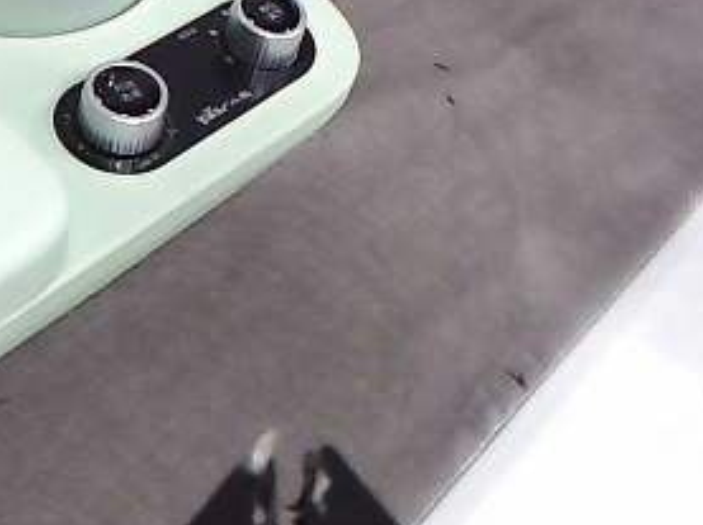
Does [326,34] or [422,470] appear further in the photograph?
[326,34]

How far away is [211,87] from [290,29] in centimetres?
4.3

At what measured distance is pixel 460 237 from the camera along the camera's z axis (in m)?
0.549

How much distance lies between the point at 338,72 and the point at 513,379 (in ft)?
0.509

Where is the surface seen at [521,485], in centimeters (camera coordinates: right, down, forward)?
(7.0, 9.2, 48.5)

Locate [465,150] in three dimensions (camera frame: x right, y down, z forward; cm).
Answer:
(5.8, -5.7, 58.3)

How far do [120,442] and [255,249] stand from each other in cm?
11.2

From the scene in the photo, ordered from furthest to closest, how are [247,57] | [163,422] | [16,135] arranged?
[247,57], [163,422], [16,135]

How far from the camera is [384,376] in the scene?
0.490 m

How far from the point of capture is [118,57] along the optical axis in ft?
1.533

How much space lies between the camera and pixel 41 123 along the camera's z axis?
1.430ft

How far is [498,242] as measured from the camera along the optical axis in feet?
1.817

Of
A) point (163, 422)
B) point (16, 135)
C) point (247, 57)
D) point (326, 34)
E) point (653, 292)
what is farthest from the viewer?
point (653, 292)

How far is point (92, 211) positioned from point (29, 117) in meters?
0.049

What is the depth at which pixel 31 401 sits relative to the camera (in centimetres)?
43.3

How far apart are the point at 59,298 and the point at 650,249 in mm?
307

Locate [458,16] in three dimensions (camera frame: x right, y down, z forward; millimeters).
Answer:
(60, -138, 643)

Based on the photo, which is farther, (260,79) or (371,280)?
(371,280)

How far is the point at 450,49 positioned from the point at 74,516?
333 mm

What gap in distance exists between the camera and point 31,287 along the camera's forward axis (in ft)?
1.267

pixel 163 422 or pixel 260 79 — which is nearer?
pixel 163 422

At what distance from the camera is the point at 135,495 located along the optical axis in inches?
16.78

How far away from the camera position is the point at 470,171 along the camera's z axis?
57.6cm
